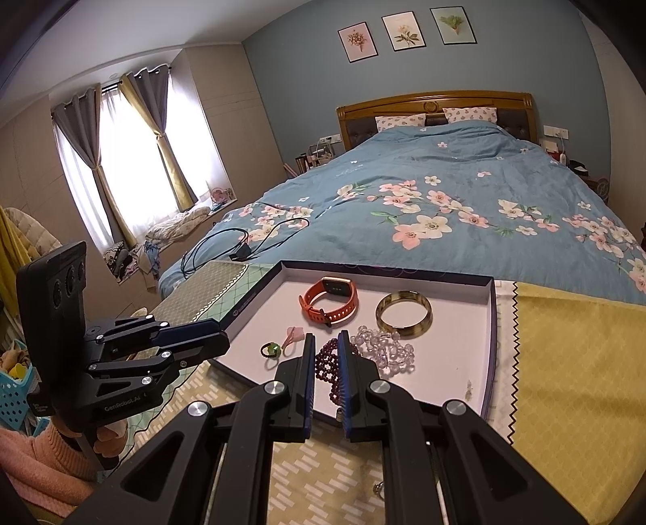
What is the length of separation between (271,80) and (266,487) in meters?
3.14

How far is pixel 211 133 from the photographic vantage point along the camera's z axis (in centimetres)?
195.6

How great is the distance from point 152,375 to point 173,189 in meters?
2.64

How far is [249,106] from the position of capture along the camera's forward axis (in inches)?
86.77

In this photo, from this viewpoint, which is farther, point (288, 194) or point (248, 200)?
point (248, 200)

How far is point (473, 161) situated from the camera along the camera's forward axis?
98.3 centimetres

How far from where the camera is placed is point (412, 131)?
5.037 ft

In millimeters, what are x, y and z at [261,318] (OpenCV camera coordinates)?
(-85, 52, 326)

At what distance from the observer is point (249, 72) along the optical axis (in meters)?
2.06

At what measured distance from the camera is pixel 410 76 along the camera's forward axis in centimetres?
149.0

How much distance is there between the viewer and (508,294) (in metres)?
0.22

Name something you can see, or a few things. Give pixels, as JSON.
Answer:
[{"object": "green ring", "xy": [269, 349]}]

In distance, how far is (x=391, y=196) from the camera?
0.67 m

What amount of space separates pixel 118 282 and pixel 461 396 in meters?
2.21

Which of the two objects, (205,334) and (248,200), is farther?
(248,200)

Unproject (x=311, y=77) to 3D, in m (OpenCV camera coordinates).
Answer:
(-0.130, -2.056, 1.898)

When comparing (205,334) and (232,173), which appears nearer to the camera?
(205,334)

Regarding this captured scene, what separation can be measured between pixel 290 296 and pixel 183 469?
0.31 meters
